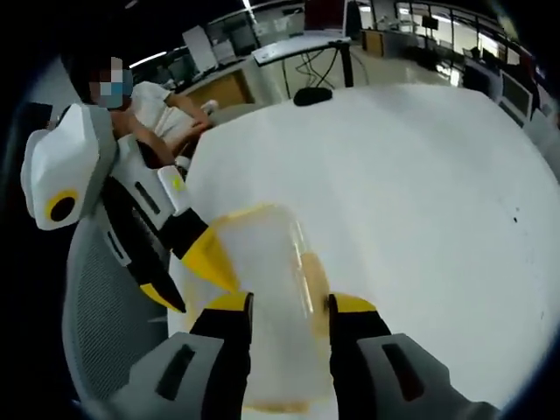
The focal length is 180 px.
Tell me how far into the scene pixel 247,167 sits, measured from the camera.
31.8 cm.
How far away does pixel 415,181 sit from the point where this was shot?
21.5 cm.
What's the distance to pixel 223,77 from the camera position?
129.1 cm.
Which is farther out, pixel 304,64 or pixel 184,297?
Pixel 304,64.
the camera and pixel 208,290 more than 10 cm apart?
Yes.
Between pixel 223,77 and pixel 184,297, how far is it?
178.9 cm.
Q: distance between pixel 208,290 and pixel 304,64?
92.4 cm.
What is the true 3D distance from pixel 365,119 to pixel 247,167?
25.2 cm.
